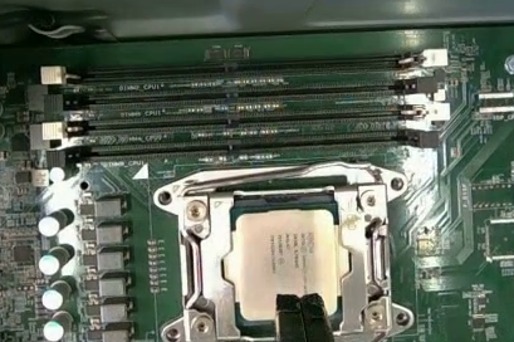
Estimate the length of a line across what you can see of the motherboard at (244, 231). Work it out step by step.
Real size ≈ 12.1 cm
Edge pixels: (244, 38), (244, 341)
Apparent size = 341 − 38 = 303 px
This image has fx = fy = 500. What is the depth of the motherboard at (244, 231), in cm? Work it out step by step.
Depth = focal length × real size ÷ apparent size = 500 × 12.1 ÷ 303 = 20.0 cm
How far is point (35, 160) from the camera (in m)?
0.20
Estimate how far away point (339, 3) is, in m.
0.16
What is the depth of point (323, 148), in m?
0.20
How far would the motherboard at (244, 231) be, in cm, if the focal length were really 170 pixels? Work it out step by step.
Depth = focal length × real size ÷ apparent size = 170 × 12.1 ÷ 303 = 6.8 cm
